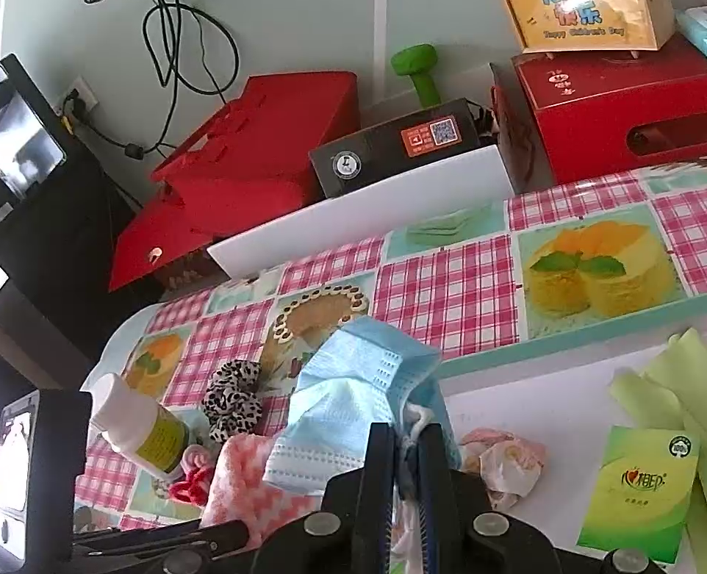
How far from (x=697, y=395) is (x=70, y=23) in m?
1.134

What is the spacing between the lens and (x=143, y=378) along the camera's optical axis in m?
0.503

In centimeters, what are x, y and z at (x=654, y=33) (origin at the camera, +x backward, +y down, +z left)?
(-36.4, -29.4, -32.4)

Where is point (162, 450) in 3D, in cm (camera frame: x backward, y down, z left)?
(-33.8, 13.3, 16.4)

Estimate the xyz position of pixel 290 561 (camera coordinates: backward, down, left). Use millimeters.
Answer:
(-67, 46, 12)

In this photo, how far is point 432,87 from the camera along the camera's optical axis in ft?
2.105

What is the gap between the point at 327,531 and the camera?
0.246 ft

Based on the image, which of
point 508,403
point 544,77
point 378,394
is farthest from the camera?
point 544,77

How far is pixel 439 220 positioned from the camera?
419 mm

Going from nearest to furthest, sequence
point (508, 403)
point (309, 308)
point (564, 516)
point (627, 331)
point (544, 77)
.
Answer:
point (564, 516) → point (627, 331) → point (508, 403) → point (309, 308) → point (544, 77)

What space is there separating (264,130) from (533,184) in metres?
0.356

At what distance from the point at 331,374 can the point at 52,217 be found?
2.760 ft

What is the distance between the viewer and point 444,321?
0.328 meters

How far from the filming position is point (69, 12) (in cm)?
68.4

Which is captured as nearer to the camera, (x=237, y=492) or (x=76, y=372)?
(x=237, y=492)

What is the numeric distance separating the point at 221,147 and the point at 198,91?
27.7 centimetres

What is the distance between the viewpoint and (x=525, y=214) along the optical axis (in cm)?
36.1

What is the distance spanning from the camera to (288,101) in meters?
0.630

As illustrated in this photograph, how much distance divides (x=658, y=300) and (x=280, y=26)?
68.7 centimetres

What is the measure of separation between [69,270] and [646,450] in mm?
891

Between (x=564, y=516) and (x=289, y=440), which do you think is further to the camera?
(x=564, y=516)

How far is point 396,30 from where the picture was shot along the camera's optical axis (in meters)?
0.627
